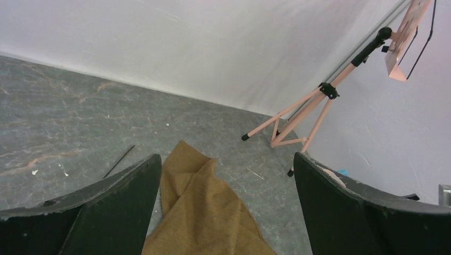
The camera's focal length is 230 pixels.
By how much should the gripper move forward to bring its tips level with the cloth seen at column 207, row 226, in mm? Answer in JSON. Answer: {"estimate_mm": 61}
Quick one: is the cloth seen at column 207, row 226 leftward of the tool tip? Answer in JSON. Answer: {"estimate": true}
